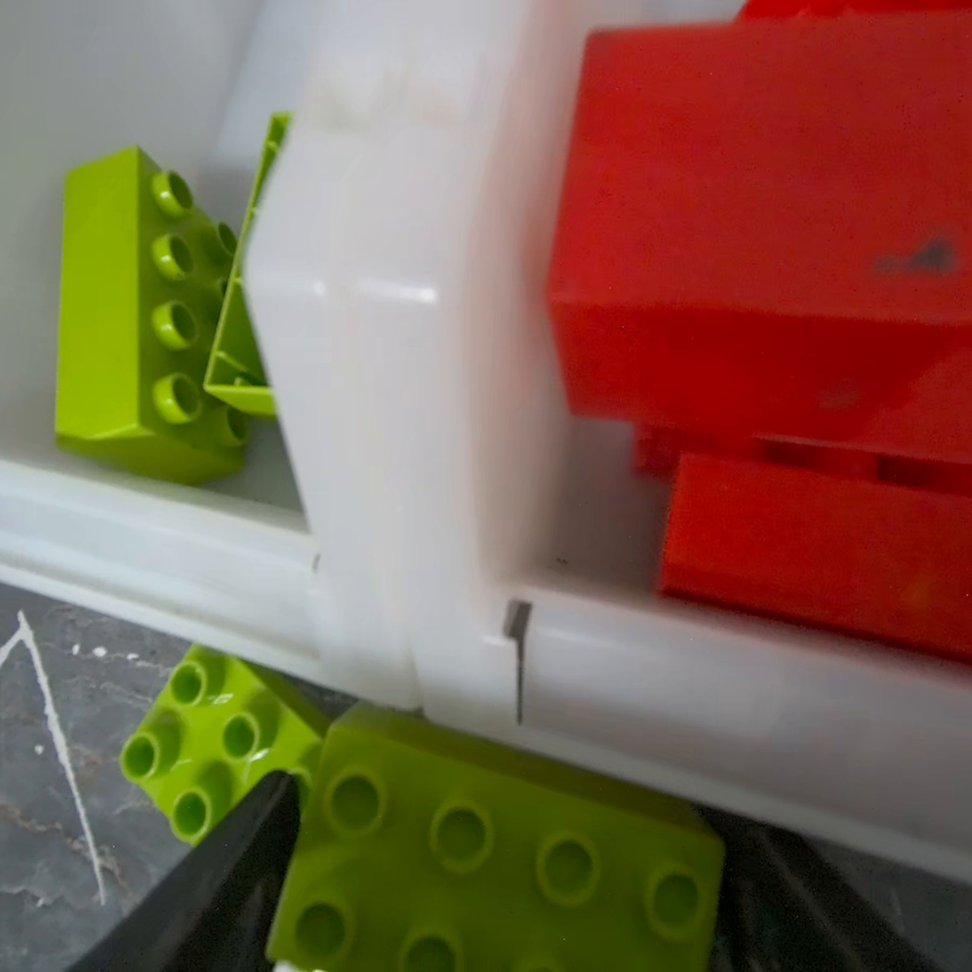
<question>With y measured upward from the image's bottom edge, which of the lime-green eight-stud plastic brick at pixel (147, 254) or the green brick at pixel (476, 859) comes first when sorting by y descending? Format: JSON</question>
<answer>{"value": "the lime-green eight-stud plastic brick"}</answer>
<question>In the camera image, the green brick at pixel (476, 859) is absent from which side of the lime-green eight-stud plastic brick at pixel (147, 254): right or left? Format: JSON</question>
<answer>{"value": "left"}</answer>
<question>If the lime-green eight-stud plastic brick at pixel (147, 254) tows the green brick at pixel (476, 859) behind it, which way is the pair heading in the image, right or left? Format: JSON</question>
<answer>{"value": "left"}</answer>
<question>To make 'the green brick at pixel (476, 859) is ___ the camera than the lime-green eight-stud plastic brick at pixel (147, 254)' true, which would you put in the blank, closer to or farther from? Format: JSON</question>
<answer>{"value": "closer to"}</answer>
